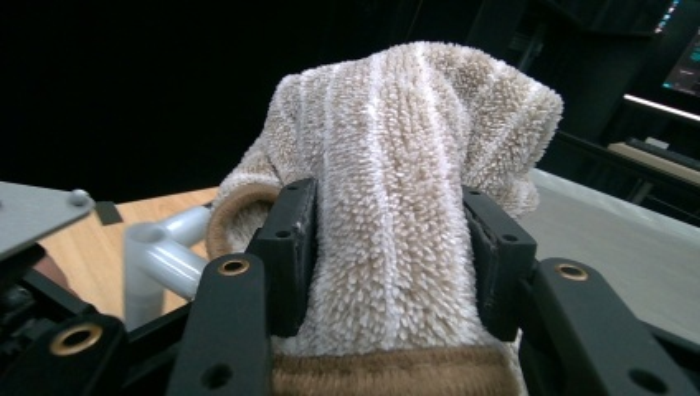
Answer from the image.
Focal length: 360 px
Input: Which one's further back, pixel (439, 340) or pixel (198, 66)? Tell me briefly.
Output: My answer is pixel (198, 66).
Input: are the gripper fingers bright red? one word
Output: no
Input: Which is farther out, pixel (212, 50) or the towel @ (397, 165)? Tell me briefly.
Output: I think pixel (212, 50).
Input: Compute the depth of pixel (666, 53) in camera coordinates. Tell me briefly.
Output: About 1.255 metres.
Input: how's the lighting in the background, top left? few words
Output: very dark, almost black
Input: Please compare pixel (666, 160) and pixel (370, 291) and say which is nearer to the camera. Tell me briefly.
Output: Pixel (370, 291), by the look of it.
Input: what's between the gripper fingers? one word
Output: cloth
